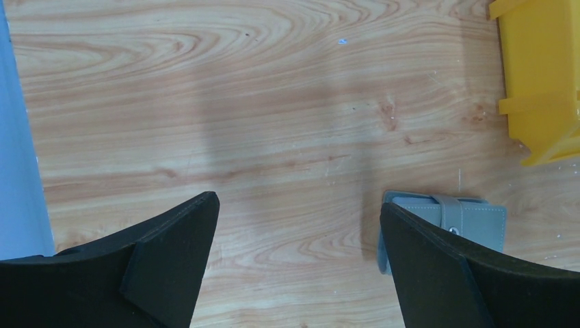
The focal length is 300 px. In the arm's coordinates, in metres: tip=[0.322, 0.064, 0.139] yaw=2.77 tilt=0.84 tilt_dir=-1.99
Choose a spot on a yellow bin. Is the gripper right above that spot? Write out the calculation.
Yellow bin: at (538, 22)
Spot straight below the gripper: (288, 182)
Offset right in the picture ≈ 0.194 m
Offset up in the picture ≈ 0.135 m
Picture right, in the arm's axes = (cos(yaw), sin(yaw)) = (cos(2.77), sin(2.77)) = (-0.932, 0.363)
Picture up, in the arm's axes = (-sin(yaw), cos(yaw)) = (-0.363, -0.932)
Move = offset right × picture right + offset up × picture up = 0.194 × (-0.932, 0.363) + 0.135 × (-0.363, -0.932) = (-0.230, -0.055) m
Target = tip + move = (0.322, 0.064) + (-0.230, -0.055) = (0.092, 0.009) m
Distance to move = √((-0.230)² + (-0.055)²) = 0.236 m
Lined up (within 0.02 m)? 0.236 ≥ 0.02, so no
